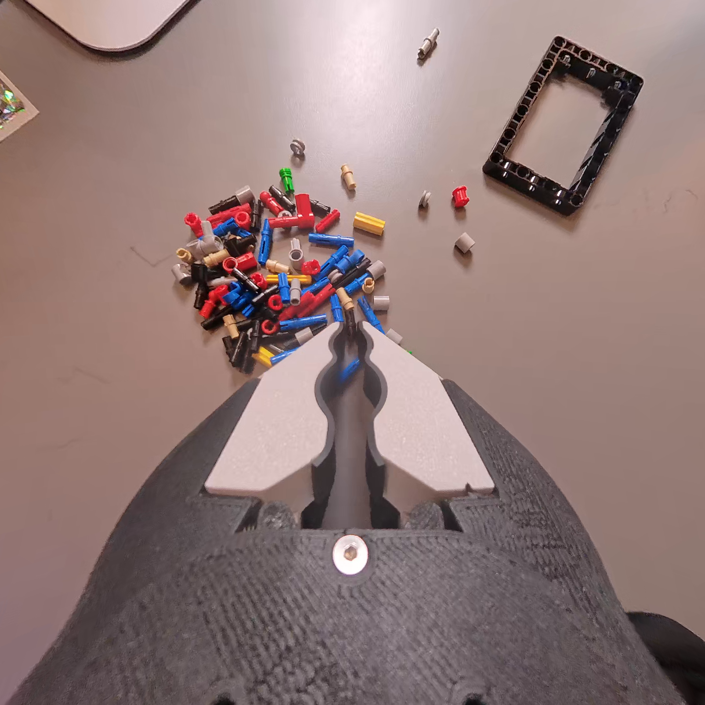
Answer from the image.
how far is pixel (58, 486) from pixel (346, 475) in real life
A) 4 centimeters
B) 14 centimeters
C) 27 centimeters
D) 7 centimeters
B
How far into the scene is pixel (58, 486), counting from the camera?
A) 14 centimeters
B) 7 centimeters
A
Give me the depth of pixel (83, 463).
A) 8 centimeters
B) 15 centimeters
B
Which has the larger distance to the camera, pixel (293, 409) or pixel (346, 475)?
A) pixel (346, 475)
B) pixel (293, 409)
A
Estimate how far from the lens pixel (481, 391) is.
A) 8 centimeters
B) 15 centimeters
B
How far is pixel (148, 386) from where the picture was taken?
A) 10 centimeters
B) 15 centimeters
B
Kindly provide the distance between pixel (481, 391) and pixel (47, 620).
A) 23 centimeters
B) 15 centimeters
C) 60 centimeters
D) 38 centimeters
A
